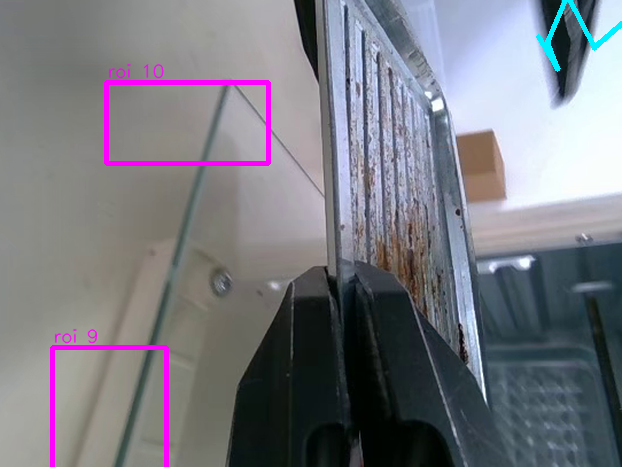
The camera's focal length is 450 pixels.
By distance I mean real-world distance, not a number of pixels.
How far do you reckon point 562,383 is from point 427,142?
about 24.2 cm

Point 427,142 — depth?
about 21.9 cm

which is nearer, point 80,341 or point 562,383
point 80,341

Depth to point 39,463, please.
about 13.7 cm

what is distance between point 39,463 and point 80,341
about 3.8 cm

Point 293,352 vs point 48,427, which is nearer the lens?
point 293,352

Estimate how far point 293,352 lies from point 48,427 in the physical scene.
about 11.8 cm

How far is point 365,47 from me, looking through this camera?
about 15.6 cm

